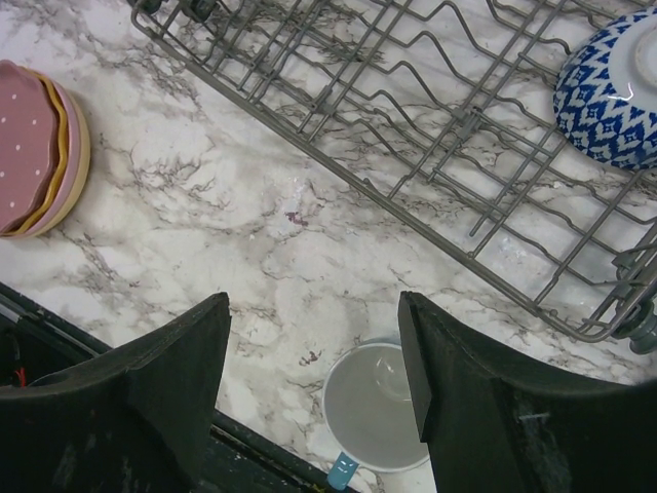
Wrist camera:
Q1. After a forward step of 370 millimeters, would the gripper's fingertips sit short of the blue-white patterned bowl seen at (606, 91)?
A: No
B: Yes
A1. A: No

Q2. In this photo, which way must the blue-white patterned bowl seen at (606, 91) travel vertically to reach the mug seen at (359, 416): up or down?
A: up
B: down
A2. B: down

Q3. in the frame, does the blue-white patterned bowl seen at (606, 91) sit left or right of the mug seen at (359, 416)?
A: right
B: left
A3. A: right

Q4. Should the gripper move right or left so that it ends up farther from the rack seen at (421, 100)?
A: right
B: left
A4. B: left

